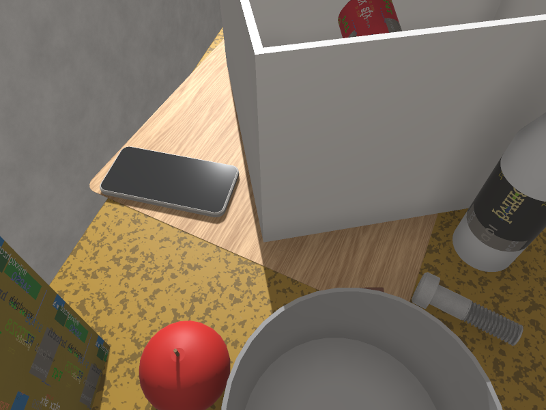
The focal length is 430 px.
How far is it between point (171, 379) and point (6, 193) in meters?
0.656

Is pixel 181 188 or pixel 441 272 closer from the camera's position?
pixel 441 272

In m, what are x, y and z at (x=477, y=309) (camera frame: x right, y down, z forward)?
(0.176, 0.090, 0.370)

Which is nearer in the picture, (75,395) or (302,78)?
(302,78)

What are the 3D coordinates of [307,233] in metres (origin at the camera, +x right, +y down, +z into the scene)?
(0.035, 0.029, 0.438)

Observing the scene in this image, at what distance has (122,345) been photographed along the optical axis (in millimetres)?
377

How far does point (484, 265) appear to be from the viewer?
1.343ft

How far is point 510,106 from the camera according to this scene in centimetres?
33.9

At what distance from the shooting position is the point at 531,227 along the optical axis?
35.1 centimetres

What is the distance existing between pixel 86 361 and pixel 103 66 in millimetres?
801

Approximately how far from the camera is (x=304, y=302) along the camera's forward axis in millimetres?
303

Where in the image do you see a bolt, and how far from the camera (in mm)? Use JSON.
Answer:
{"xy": [465, 309], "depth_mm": 369}

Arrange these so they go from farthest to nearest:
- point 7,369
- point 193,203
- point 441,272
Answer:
point 193,203
point 441,272
point 7,369

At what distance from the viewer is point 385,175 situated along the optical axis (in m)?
0.383

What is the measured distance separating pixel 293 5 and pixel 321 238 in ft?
1.025

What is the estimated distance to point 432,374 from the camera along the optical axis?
1.082 ft

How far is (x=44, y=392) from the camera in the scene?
0.908ft

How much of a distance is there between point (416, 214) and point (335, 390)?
7.85 inches

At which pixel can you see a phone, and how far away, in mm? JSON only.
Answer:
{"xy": [171, 181], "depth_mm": 472}
